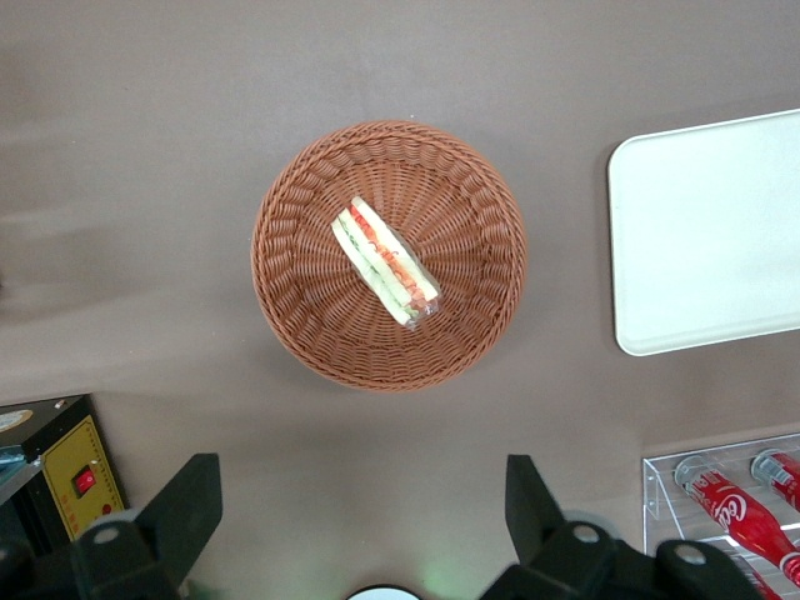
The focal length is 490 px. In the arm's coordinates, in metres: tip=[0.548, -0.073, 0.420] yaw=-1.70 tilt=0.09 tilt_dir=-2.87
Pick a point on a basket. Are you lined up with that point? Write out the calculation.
Basket: at (426, 181)
Where the gripper would land: (377, 280)
Gap right in the image ≈ 0.055 m
Gap up in the image ≈ 0.094 m
Image right, in the arm's axes = (cos(yaw), sin(yaw)) = (cos(-1.70), sin(-1.70)) = (-0.129, -0.992)
Image up, in the arm's axes = (-sin(yaw), cos(yaw)) = (0.992, -0.129)
Move = gap right × image right + gap up × image up = 0.055 × (-0.129, -0.992) + 0.094 × (0.992, -0.129) = (0.086, -0.067) m
New position = tip + move = (0.548, -0.073) + (0.086, -0.067) = (0.634, -0.140) m
Distance to move = √(0.086² + (-0.067)²) = 0.109 m
Lined up (within 0.02 m)? 0.109 ≥ 0.02, so no
